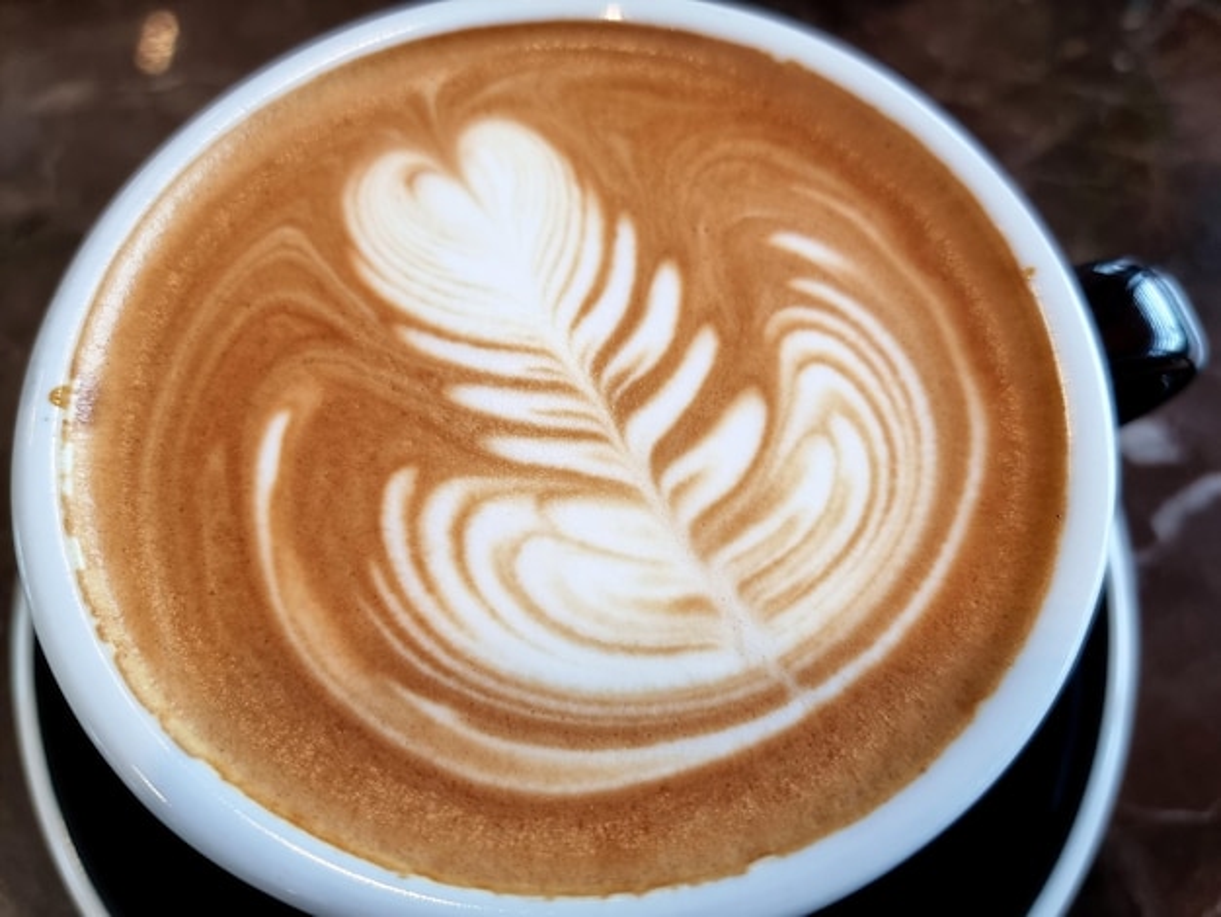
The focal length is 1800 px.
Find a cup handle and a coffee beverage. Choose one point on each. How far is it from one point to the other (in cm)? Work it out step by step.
Cup handle: pixel (1143, 332), depth ≈ 18.4 cm
Coffee beverage: pixel (562, 459), depth ≈ 17.1 cm
Difference across the image ≈ 6.0 cm
Depth difference = 18.4 - 17.1 = 1.3 cm
Straight-line distance = √(difference across the image² + depth difference²) = √(6.0² + 1.3²) = 6.1 cm
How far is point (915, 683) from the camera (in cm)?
16.1
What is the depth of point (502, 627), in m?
0.163
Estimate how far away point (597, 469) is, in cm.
17.0
